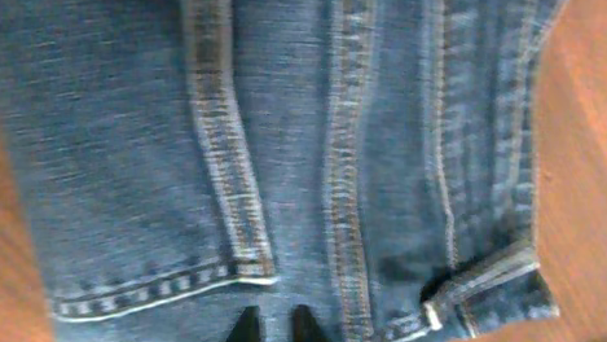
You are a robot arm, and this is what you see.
The spot at 390,312 or the spot at 196,261, farther from camera?
Answer:
Looks like the spot at 390,312.
does the spot at 408,49 sit closer to the lens than the spot at 572,121 does
Answer:
Yes.
Which of these is closer to the viewer: the spot at 449,90 or the spot at 297,70?
Answer:
The spot at 297,70 is closer.
What is the depth value of the spot at 496,303? [millimeters]
Answer:
It's about 269 millimeters away.
